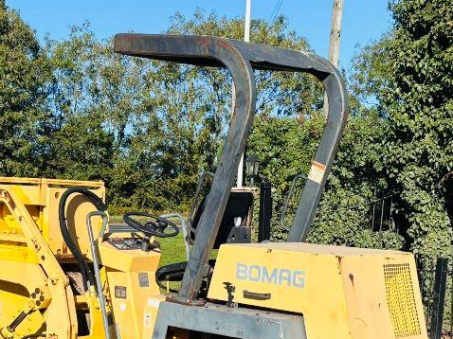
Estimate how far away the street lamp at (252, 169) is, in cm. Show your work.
Edge pixels: (251, 154), (251, 185)
Actual size ≈ 34.4 cm
Size in pixels = 185 - 154 = 31 px
Focal length ≈ 820 px
Distance from the camera = focal length × actual size / size in pixels = 820 × 34.4 / 31 = 909.9 cm
